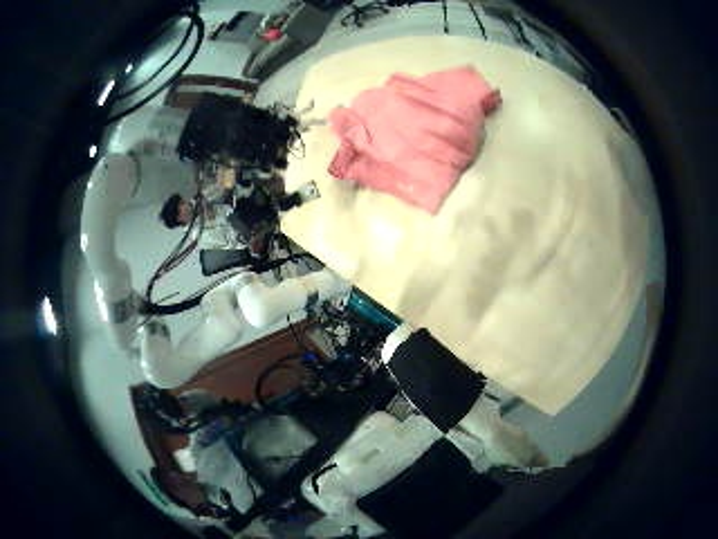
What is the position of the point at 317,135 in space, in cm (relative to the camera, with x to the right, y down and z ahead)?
(-11.8, -42.9, 47.1)

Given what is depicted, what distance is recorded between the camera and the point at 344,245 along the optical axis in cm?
48.5

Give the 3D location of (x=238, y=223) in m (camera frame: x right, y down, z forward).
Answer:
(-0.162, -0.059, 0.209)

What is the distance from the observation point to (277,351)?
4.807 ft

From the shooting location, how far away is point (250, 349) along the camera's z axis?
135.0 cm

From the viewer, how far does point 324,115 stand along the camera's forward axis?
0.436 meters

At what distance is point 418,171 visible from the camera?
0.265 meters

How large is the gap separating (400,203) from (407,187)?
0.055 metres

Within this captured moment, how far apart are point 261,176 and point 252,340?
1.720m

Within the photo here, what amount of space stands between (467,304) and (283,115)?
1.503 feet

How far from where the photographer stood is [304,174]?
1.786ft

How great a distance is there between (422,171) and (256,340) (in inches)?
72.48

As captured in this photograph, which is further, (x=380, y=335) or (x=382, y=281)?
(x=380, y=335)

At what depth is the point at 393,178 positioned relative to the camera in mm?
316

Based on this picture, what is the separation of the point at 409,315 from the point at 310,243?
1.310ft

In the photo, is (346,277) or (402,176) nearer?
(402,176)

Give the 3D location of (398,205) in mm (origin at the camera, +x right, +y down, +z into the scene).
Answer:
(101, -133, 359)

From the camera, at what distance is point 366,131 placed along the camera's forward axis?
1.013ft

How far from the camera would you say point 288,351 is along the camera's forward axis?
1.519 meters

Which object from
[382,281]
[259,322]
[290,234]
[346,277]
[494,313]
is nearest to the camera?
[494,313]

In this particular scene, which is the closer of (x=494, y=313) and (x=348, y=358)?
(x=494, y=313)

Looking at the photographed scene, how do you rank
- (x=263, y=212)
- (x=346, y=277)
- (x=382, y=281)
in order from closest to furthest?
(x=263, y=212), (x=382, y=281), (x=346, y=277)

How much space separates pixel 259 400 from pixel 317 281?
540 millimetres
